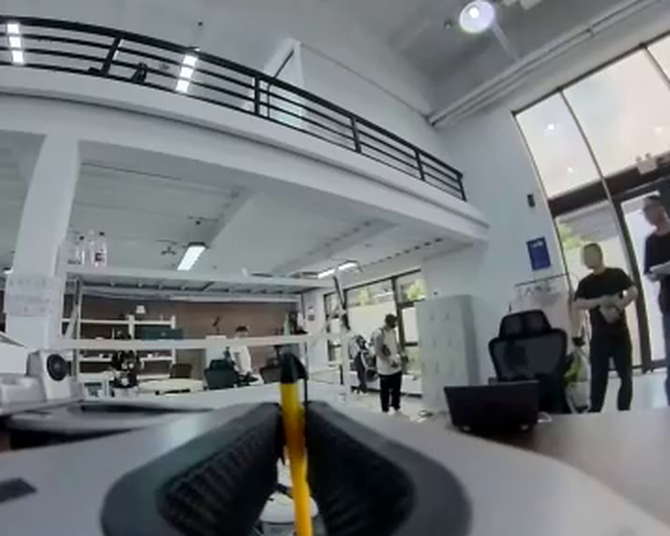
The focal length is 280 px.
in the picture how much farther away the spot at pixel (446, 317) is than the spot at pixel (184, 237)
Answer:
The spot at pixel (446, 317) is farther from the camera than the spot at pixel (184, 237) by 3.5 feet.
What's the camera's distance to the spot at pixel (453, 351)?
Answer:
The picture puts the spot at pixel (453, 351) at a depth of 14.0 feet.
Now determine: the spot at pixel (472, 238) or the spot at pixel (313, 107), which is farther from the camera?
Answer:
Of the spot at pixel (472, 238) and the spot at pixel (313, 107), the one sitting further away is the spot at pixel (472, 238).
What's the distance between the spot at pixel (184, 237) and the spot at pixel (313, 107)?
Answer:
Between the spot at pixel (184, 237) and the spot at pixel (313, 107), the distance is 7.5 feet.
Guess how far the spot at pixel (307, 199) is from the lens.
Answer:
Seen from the camera, the spot at pixel (307, 199) lies at a depth of 7.9 feet.
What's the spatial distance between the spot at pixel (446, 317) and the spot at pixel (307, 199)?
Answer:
The segment joining the spot at pixel (446, 317) and the spot at pixel (307, 199) has a length of 10.4 feet.
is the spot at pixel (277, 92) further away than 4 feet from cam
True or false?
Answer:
true
